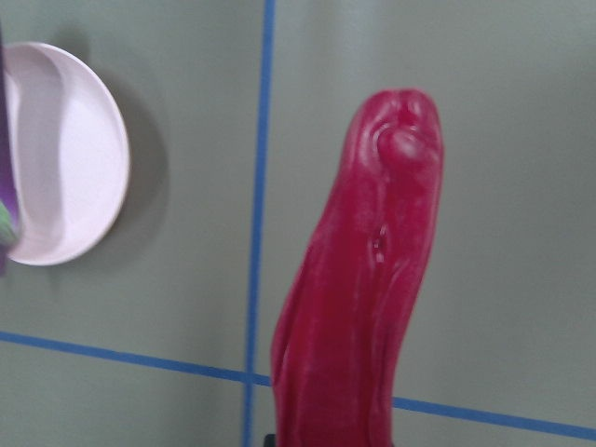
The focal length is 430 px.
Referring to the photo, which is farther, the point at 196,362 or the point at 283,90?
the point at 196,362

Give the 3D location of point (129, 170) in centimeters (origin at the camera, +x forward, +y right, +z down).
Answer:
(41.1, -16.0, -5.2)

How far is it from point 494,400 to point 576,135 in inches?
9.05

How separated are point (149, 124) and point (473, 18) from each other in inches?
11.60

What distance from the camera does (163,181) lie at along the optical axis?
1.333 ft

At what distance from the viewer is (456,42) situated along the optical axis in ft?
1.149

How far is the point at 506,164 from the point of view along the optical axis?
35.2 centimetres

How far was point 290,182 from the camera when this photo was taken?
386mm

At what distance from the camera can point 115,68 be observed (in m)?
0.406

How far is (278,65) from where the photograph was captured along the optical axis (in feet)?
1.241

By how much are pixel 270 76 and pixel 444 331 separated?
0.881 ft

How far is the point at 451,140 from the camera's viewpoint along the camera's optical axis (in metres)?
0.357

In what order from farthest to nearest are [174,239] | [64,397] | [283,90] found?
[64,397]
[174,239]
[283,90]

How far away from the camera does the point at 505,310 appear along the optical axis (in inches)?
14.26

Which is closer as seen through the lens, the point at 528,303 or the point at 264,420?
the point at 528,303

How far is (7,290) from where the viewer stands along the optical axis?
45.2 centimetres

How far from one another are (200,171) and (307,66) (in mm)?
134

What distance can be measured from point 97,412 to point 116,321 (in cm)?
10.2

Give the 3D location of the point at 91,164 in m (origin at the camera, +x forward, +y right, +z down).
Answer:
(0.414, -0.197, -0.059)

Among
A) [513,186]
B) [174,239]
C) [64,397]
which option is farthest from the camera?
[64,397]

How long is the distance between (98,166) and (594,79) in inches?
17.02

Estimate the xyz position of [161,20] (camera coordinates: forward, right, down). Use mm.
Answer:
(394, -125, -187)

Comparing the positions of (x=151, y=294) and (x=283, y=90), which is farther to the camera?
(x=151, y=294)
